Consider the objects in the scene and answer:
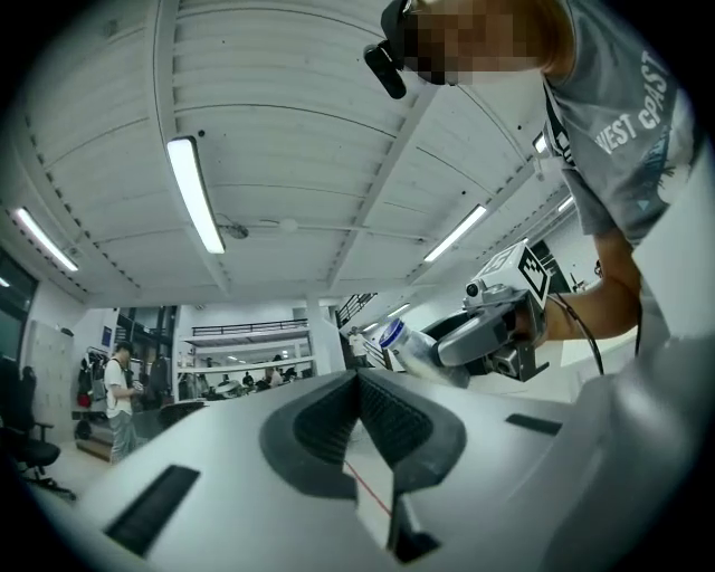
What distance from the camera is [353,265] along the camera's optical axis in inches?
130.49

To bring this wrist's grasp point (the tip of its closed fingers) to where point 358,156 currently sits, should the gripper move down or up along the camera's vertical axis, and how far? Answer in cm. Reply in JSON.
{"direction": "up", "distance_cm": 135.0}

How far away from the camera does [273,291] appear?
3.056 m

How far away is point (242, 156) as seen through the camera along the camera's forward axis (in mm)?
1095

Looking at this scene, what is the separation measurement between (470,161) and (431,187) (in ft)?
2.099

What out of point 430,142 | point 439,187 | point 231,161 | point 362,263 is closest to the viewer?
point 231,161

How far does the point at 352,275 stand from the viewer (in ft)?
12.094

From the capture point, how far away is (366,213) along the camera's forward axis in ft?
6.461

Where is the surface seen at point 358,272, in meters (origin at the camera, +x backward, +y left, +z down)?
(-3.635, -0.002, -0.324)

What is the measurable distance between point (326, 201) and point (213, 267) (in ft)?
6.106

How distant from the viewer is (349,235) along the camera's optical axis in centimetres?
247.9

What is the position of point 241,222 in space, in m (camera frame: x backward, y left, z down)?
(-1.715, 1.387, -0.768)

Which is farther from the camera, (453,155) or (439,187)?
(439,187)

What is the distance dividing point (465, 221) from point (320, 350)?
9.880 feet

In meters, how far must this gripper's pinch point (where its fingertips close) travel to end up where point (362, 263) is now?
3.266

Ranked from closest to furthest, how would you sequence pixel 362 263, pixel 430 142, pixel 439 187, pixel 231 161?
pixel 231 161 → pixel 430 142 → pixel 439 187 → pixel 362 263

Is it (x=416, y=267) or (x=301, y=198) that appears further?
(x=416, y=267)

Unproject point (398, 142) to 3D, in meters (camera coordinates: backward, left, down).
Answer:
(-1.309, -0.388, -1.396)

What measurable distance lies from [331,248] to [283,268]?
94.3cm

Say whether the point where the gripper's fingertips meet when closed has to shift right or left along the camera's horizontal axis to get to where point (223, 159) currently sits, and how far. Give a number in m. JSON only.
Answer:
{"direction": "left", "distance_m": 1.186}

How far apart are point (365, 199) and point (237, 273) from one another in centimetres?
238.2

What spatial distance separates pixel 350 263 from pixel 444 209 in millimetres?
1911

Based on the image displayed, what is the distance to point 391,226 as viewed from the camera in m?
2.549

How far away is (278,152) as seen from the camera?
1187 mm

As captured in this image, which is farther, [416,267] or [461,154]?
[416,267]

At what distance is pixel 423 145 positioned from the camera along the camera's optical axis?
1422 mm

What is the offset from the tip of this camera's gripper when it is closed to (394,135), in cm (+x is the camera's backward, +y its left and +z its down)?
(-117.8, -34.9, -151.8)
